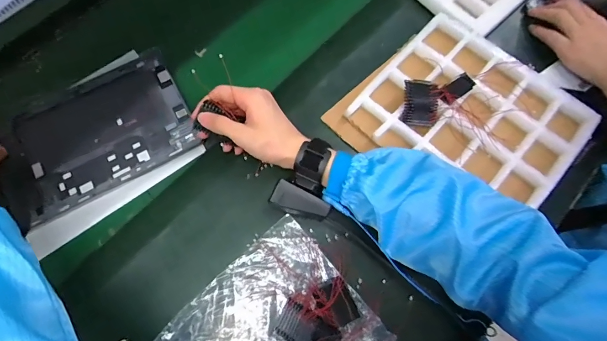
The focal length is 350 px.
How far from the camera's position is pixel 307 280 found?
0.414 meters

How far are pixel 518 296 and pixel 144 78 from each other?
0.523 meters

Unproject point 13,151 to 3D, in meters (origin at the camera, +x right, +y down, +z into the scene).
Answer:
(-0.383, -0.025, 0.469)

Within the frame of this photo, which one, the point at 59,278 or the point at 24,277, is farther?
the point at 59,278

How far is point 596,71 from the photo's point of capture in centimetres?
50.1

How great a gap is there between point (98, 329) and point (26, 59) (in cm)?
39.2

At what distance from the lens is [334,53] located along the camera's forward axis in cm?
52.0

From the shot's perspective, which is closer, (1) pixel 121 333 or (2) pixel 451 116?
(1) pixel 121 333

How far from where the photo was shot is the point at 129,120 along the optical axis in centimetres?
48.2

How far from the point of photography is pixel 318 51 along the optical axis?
1.681ft

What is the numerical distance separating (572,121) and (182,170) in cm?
51.9

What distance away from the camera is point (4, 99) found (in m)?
0.485

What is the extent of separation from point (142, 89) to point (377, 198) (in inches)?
14.22

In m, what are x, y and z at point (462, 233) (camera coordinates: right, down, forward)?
(0.156, 0.062, 0.341)

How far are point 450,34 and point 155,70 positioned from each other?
426mm

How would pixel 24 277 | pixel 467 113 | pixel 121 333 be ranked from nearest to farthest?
pixel 24 277 → pixel 121 333 → pixel 467 113

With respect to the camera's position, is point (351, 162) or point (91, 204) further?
point (91, 204)

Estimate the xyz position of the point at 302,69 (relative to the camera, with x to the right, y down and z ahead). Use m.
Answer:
(-0.002, -0.146, 0.503)

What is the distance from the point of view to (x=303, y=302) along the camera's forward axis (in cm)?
40.4

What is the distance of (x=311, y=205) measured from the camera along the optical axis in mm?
403

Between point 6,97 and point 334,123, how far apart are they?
0.453m

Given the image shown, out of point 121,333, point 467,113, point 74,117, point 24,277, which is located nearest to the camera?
point 24,277

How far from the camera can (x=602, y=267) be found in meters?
0.288
